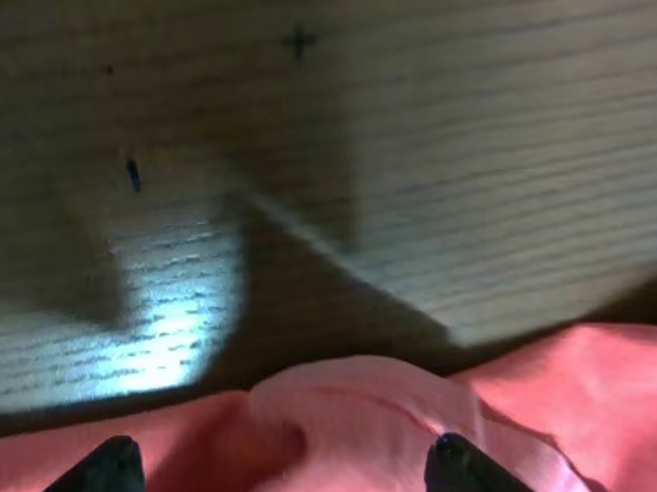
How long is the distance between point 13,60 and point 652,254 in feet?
0.466

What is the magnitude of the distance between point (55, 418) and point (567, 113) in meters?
0.124

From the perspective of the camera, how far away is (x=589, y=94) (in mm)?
123

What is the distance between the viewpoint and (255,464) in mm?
111

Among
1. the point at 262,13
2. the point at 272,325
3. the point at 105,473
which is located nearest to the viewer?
the point at 105,473

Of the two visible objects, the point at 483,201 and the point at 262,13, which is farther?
the point at 483,201

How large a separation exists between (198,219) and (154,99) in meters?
0.023

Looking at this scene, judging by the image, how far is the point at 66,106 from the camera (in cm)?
9.6

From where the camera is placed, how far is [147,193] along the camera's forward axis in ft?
0.344

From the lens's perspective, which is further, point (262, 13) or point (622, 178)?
point (622, 178)

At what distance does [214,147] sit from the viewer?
105mm

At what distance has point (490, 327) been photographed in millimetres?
135

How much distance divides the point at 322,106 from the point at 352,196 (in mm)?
19

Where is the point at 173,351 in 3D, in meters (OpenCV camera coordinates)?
(-0.032, 0.022, 0.116)

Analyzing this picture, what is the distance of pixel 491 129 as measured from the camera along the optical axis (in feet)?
0.392

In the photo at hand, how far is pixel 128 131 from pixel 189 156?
12mm

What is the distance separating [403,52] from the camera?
109mm

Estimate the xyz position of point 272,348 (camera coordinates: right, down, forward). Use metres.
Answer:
(-0.012, 0.022, 0.122)

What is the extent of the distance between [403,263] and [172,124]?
0.055m

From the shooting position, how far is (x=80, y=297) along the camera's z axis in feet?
0.353

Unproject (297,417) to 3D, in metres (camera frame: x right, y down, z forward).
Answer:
(-0.006, 0.033, 0.110)

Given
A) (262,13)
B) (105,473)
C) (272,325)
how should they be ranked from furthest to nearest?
1. (272,325)
2. (262,13)
3. (105,473)
